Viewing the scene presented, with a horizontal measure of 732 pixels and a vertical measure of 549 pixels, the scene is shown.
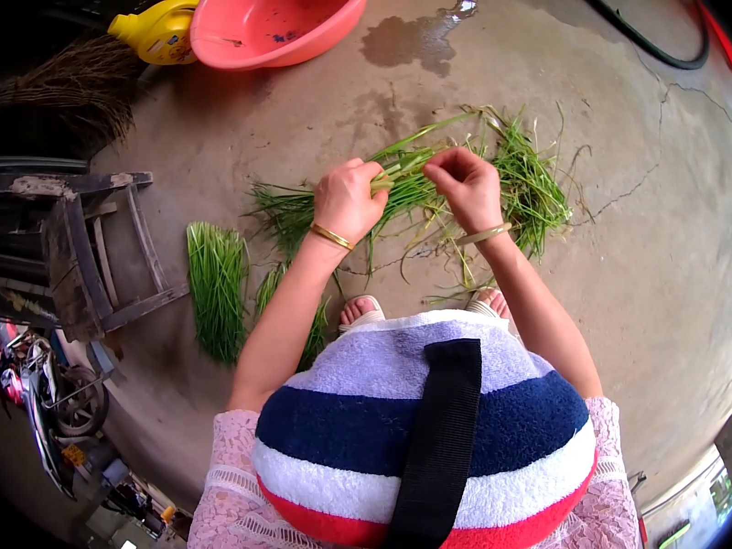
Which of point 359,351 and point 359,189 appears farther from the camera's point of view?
point 359,189

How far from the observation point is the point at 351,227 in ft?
0.96

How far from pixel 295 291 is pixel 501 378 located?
220mm

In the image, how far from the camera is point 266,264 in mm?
545

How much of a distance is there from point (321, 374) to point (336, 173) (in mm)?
205

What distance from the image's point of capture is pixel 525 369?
0.446ft

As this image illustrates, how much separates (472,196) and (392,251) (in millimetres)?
237

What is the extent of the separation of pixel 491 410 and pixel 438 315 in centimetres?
5.9

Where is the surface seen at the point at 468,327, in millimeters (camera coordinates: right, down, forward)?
(56, 29, 147)

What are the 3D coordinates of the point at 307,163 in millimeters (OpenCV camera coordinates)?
(-103, -196, 465)

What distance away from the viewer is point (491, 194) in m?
0.26

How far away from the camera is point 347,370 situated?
6.44 inches

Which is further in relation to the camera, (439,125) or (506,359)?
(439,125)

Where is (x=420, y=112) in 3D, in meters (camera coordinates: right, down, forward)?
(0.089, -0.269, 0.405)

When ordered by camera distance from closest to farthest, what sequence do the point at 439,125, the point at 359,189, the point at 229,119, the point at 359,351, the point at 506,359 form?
1. the point at 506,359
2. the point at 359,351
3. the point at 359,189
4. the point at 439,125
5. the point at 229,119

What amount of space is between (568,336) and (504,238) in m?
0.12

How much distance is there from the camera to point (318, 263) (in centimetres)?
28.8

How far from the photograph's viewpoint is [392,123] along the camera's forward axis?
16.54 inches

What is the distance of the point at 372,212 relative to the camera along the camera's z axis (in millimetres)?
307

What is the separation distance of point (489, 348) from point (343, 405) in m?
0.09

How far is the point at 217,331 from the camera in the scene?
1.969ft

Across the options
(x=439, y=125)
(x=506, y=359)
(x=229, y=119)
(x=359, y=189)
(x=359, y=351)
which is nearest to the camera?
(x=506, y=359)
